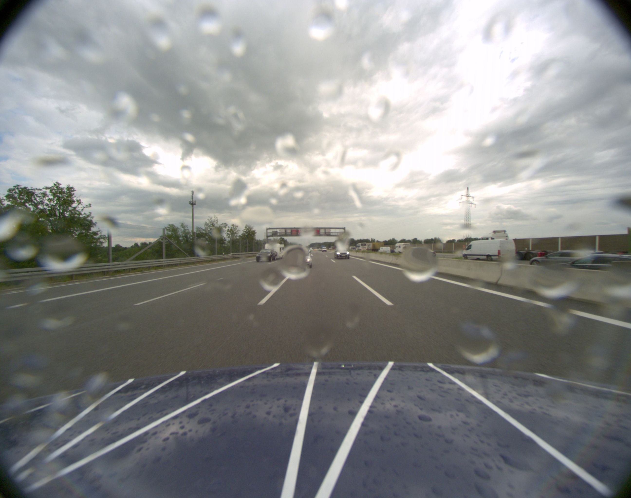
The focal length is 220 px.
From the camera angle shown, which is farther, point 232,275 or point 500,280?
point 232,275

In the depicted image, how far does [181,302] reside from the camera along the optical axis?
7325 millimetres

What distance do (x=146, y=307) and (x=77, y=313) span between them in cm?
176

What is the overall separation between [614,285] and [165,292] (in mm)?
13816

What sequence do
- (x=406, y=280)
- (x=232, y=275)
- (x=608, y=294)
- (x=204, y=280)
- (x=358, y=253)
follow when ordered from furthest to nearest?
(x=358, y=253), (x=232, y=275), (x=204, y=280), (x=406, y=280), (x=608, y=294)

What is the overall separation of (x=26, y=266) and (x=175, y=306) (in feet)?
95.8

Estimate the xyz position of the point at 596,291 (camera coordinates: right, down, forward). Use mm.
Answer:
(6830, 978, 5417)

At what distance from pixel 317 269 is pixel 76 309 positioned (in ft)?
41.5

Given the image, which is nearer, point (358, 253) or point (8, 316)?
point (8, 316)

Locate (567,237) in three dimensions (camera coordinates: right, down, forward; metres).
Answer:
(35.25, -1.97, 31.20)

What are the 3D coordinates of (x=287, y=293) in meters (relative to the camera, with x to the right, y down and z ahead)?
(-1.08, 1.58, 8.23)

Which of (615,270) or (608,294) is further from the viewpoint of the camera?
(615,270)

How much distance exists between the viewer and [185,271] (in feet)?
60.5

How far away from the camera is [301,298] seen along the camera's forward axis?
7.36 m

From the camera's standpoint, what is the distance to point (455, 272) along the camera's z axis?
35.8 ft

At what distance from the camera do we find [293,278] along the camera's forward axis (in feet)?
41.0

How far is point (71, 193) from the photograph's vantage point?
29434mm

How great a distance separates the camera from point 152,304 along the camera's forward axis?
7203 millimetres

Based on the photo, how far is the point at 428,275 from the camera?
12.1 m

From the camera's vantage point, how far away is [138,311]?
252 inches

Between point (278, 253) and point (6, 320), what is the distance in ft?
93.9

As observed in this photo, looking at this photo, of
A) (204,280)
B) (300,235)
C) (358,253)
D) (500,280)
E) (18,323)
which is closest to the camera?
(18,323)

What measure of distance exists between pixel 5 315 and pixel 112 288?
423 centimetres
